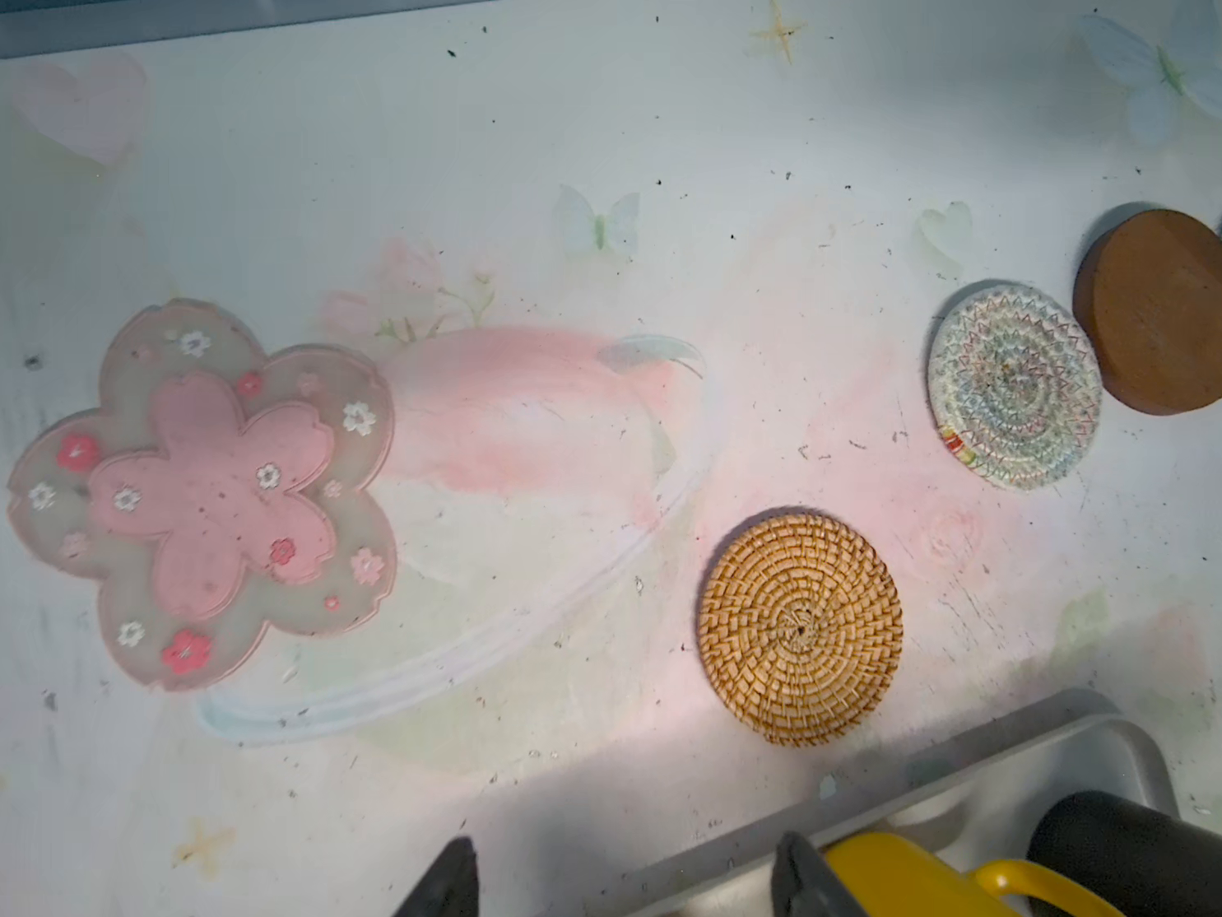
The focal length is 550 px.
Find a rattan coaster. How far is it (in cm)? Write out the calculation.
Location: (800, 608)
Edge pixels: (725, 552), (877, 704)
Size in pixels = sqrt((877 - 725)^2 + (704 - 552)^2) = 215 px
True size: about 10.5 cm
Distance from the camera = focal length * true size / size in pixels = 550 * 10.5 / 215 = 26.9 cm
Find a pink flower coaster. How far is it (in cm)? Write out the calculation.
Location: (191, 495)
Edge pixels: (113, 343), (336, 632)
Size in pixels = sqrt((336 - 113)^2 + (632 - 343)^2) = 365 px
True size: about 15.0 cm
Distance from the camera = focal length * true size / size in pixels = 550 * 15.0 / 365 = 22.6 cm
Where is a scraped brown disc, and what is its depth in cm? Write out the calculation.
Location: (1162, 303)
Edge pixels: (1127, 220), (1204, 406)
Size in pixels = sqrt((1204 - 1127)^2 + (406 - 220)^2) = 201 px
True size: about 10.9 cm
Distance from the camera = focal length * true size / size in pixels = 550 * 10.9 / 201 = 29.8 cm
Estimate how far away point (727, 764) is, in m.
0.27
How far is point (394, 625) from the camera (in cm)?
25.0
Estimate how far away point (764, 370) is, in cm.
28.4
